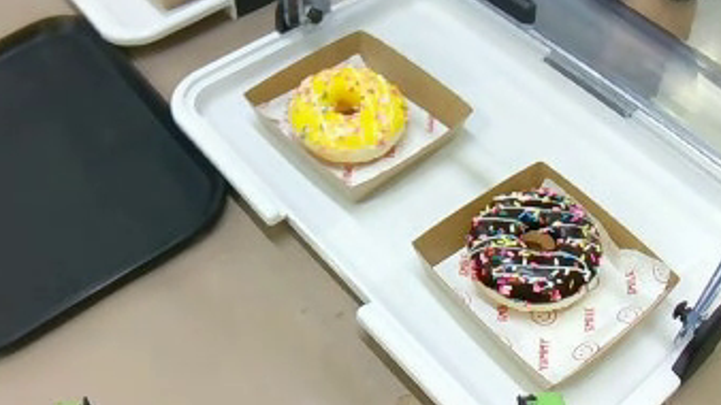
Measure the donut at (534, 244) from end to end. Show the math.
Real size ~ 9.2 cm
Opposite edges: (470, 261), (601, 240)
Size in pixels = sqrt((601 - 470)**2 + (261 - 240)**2) = 133 px
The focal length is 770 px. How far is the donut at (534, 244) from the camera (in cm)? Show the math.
Depth = focal length * real size / size in pixels = 770 * 9.2 / 133 = 53.3 cm
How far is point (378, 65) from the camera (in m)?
0.671
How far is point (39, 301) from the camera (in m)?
0.535
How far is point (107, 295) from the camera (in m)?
0.539
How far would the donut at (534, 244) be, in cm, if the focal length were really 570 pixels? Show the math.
Depth = focal length * real size / size in pixels = 570 * 9.2 / 133 = 39.4 cm
